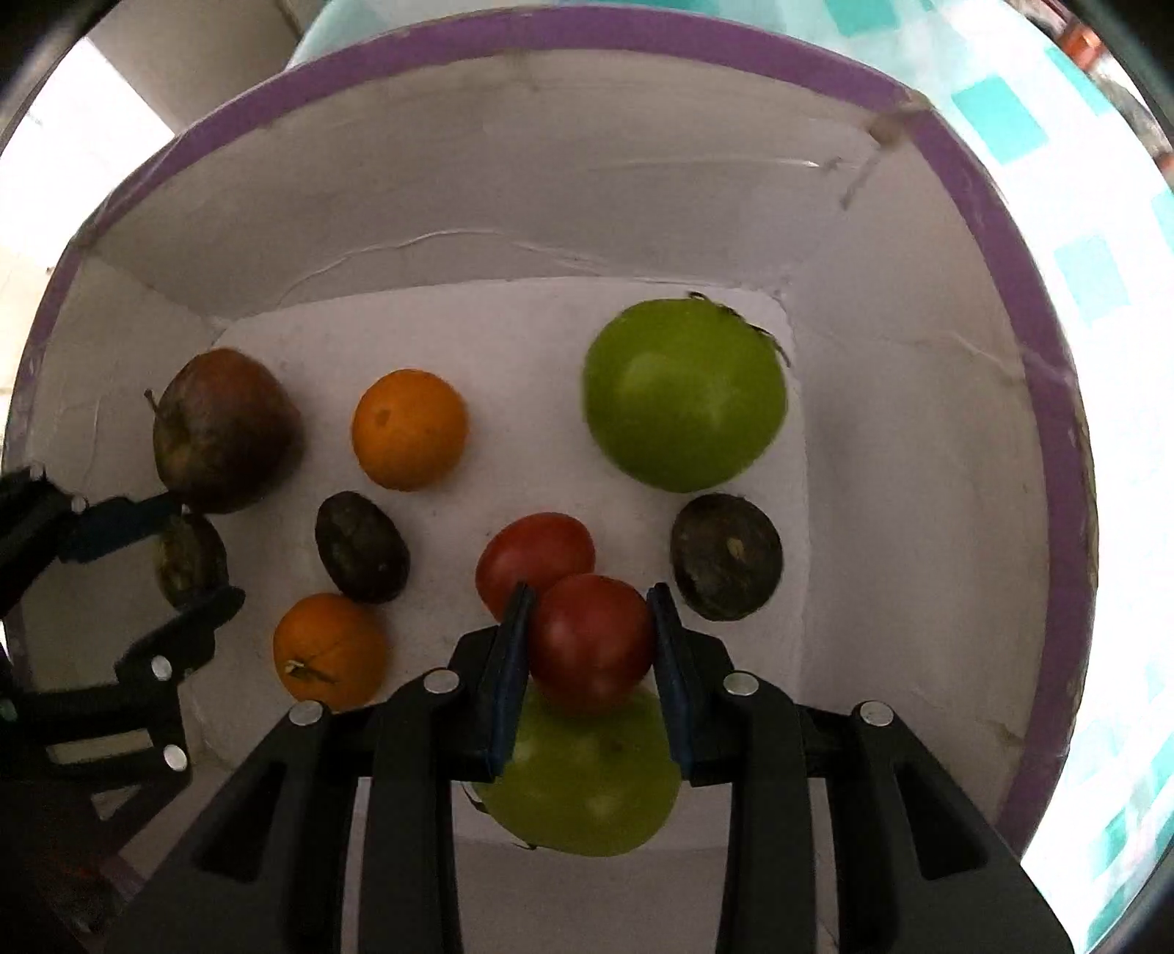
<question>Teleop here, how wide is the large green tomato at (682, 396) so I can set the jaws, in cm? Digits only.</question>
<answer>5.7</answer>
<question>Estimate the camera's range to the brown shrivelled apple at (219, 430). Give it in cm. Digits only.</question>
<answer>11.5</answer>
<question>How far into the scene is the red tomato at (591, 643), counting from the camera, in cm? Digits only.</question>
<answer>9.6</answer>
